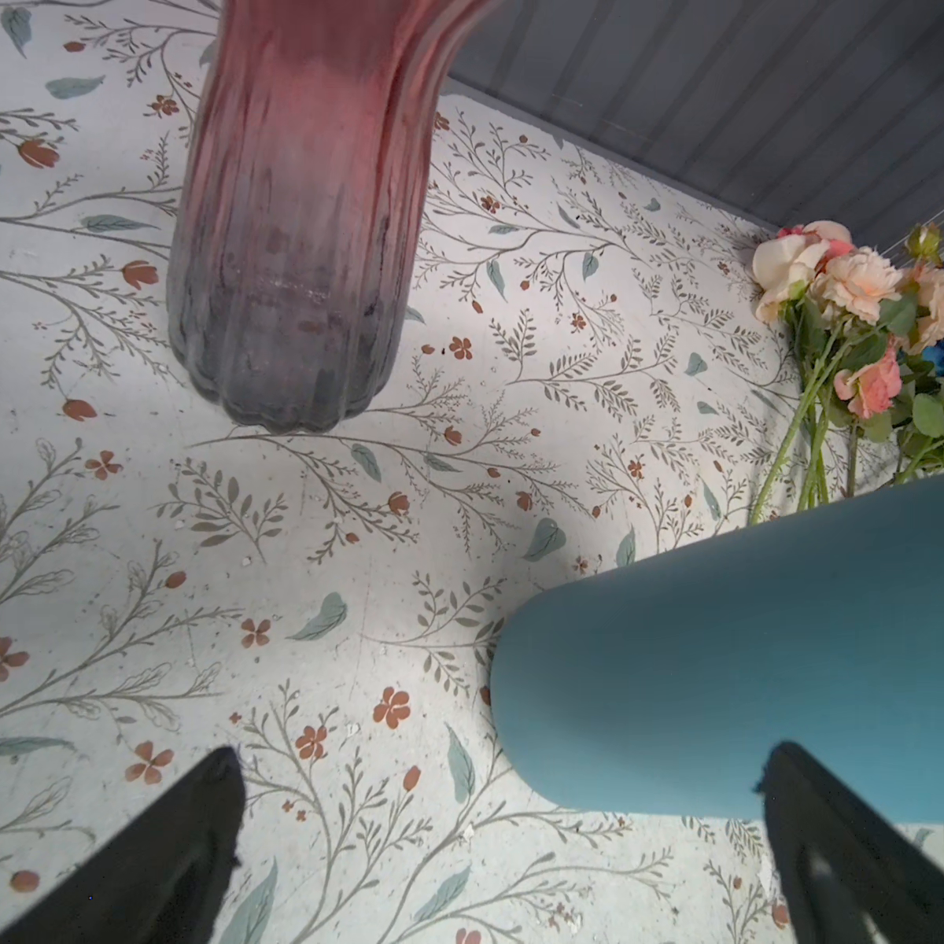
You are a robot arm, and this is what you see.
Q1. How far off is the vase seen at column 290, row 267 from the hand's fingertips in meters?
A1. 0.16 meters

